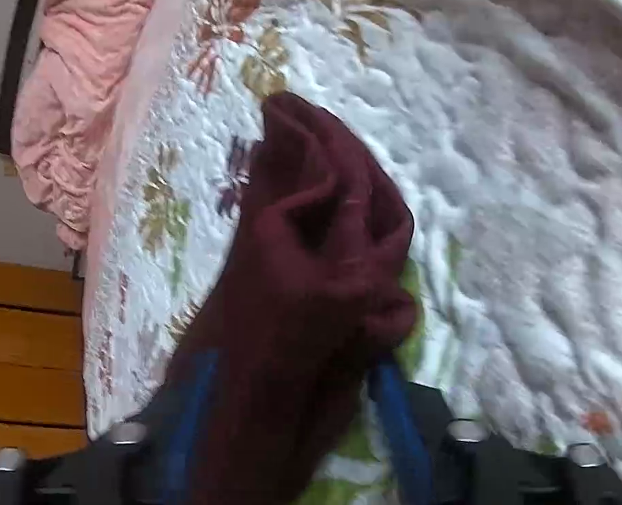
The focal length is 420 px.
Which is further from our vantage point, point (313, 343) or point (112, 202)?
point (112, 202)

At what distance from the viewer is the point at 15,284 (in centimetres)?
220.7

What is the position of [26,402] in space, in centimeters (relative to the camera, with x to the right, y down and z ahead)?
(-150.1, 81.2, 174.4)

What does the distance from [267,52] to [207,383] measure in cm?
22.3

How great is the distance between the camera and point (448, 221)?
0.125 m

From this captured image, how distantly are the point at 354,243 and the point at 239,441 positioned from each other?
7.9 cm

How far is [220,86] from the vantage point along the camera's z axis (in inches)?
12.87

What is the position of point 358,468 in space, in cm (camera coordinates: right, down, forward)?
(1.6, 7.1, 12.4)

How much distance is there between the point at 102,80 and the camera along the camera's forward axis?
44.67 inches

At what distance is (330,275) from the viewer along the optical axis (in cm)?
11.4

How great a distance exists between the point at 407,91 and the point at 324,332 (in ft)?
0.310

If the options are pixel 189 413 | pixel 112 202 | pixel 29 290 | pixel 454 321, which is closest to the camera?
pixel 189 413

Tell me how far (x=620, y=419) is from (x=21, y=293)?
2.855 metres

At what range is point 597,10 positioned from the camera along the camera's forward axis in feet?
0.231

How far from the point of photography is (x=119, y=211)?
66.6 cm

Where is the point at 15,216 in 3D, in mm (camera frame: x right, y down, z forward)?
(-1816, -214, 2107)

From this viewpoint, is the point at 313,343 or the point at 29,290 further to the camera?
the point at 29,290

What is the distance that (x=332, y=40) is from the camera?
189 millimetres

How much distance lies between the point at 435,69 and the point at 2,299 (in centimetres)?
278.1

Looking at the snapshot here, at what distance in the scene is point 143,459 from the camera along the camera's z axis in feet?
0.243

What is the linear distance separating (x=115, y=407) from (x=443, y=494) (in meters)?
0.627

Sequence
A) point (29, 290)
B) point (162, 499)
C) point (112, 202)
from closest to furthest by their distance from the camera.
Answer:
point (162, 499)
point (112, 202)
point (29, 290)

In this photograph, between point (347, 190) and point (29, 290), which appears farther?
point (29, 290)
